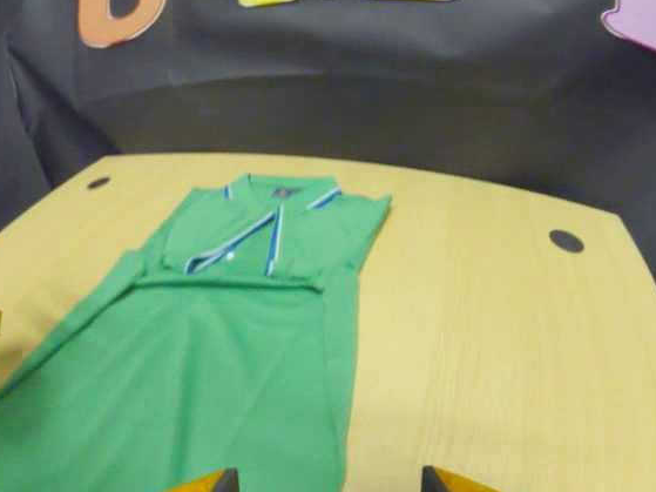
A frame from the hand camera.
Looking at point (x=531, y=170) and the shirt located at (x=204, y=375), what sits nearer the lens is the shirt located at (x=204, y=375).
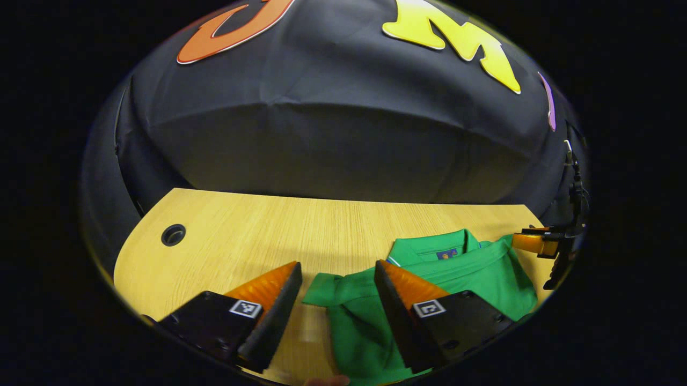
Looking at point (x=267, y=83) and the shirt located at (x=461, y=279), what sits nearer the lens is the shirt located at (x=461, y=279).
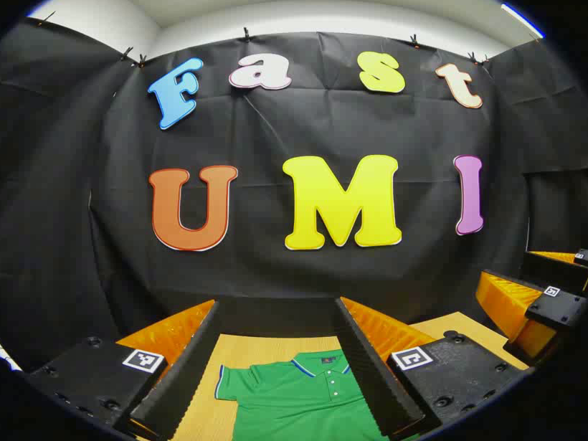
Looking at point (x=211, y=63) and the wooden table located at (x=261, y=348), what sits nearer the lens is the wooden table located at (x=261, y=348).
